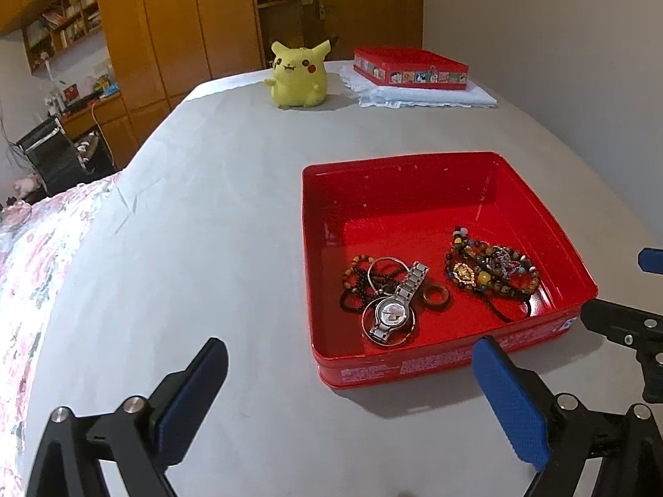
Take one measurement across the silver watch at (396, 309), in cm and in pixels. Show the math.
True span ≈ 7.0 cm
Opposite edges: (370, 338), (422, 283)
Apparent span = √((422 - 370)² + (338 - 283)²) = 76 px
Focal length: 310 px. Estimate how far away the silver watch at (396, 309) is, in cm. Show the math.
Depth = focal length · true span / apparent span = 310 · 7.0 / 76 = 28.6 cm
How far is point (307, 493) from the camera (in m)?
0.174
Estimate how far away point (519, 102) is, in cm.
129.5
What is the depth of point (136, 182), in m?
0.472
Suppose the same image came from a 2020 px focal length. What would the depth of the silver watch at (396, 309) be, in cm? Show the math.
Depth = focal length · true span / apparent span = 2020 · 7.0 / 76 = 186.1 cm
